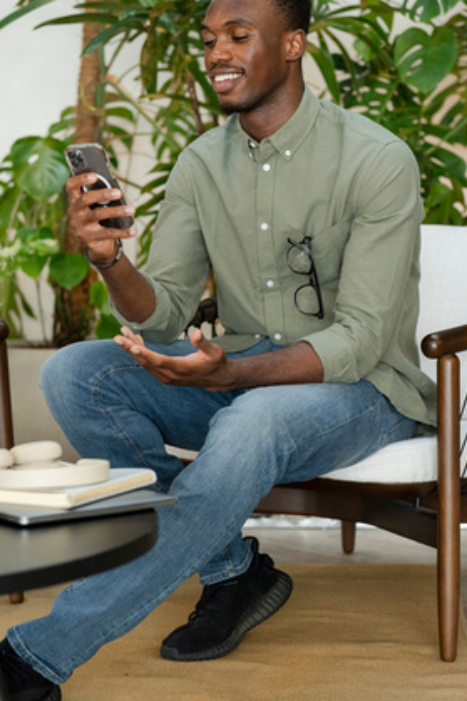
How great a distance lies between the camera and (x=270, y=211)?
2.21 metres

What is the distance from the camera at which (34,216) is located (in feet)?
12.5

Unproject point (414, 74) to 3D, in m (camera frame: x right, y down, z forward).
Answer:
(0.46, -0.70, 3.13)

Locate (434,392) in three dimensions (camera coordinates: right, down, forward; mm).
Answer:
(366, 76, 2240)

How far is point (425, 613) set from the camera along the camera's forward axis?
2327 millimetres

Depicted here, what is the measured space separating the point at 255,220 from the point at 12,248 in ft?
2.56

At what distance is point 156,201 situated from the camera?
366 centimetres

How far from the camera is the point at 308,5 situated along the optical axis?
2.27 m

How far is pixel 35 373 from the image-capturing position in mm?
3638

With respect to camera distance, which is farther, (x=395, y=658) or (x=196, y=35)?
(x=196, y=35)

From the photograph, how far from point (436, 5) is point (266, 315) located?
1.21 metres

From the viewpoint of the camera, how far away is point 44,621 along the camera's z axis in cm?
168

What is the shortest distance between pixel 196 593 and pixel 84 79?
1.88 m

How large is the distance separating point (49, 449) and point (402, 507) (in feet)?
2.66

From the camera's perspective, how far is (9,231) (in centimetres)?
381

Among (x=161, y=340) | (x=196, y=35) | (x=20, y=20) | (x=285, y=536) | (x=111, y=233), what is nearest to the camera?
(x=111, y=233)

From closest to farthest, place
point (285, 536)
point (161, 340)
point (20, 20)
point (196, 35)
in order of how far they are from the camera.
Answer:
point (161, 340), point (285, 536), point (196, 35), point (20, 20)

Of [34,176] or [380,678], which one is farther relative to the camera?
[34,176]

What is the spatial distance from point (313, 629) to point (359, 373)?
506mm

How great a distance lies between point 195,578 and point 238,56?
1143mm

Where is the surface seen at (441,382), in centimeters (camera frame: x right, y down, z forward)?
(34, 5, 199)

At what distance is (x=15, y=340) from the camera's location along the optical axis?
4026 mm

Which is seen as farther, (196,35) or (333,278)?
(196,35)
